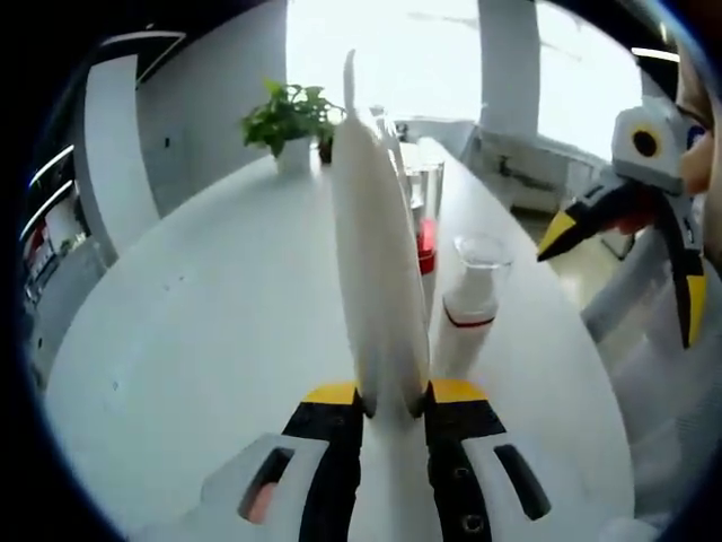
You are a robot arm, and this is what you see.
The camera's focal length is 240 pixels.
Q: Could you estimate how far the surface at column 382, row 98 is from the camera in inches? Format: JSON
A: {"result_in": 66.2}
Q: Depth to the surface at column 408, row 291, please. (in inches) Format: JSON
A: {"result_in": 2.7}
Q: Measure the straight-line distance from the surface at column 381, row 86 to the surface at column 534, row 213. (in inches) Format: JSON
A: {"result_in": 76.8}
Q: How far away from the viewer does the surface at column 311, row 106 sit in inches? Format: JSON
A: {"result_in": 24.8}
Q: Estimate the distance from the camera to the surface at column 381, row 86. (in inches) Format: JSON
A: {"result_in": 63.0}
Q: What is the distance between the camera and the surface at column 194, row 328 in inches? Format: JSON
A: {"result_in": 8.9}
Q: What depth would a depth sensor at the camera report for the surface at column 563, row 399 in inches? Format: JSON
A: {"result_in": 5.8}
